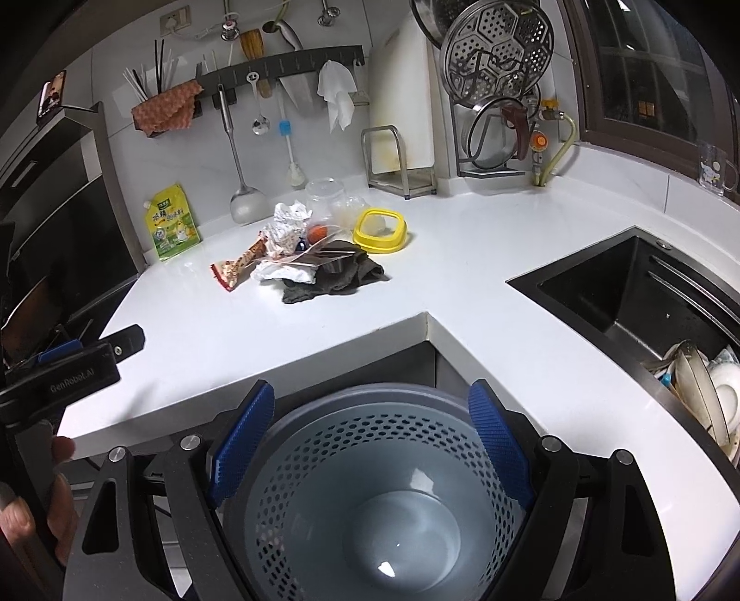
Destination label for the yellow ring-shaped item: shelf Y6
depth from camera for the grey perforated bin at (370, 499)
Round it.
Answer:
By my estimate, the grey perforated bin at (370, 499) is 37cm from the camera.
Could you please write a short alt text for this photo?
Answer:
A gripper is held over a kitchen corner with a white counter, some clutter and a sink.
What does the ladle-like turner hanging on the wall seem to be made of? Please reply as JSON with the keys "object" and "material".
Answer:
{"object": "turner", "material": "metal"}
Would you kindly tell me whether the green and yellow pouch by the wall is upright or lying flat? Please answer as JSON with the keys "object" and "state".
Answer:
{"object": "pouch", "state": "upright"}
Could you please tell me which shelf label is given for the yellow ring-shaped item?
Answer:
Shelf Y6
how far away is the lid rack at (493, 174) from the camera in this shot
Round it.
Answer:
From the viewpoint of this photo, the lid rack at (493, 174) is 50cm away.
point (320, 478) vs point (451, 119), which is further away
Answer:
Of the two, point (320, 478) and point (451, 119), the farther is point (451, 119).
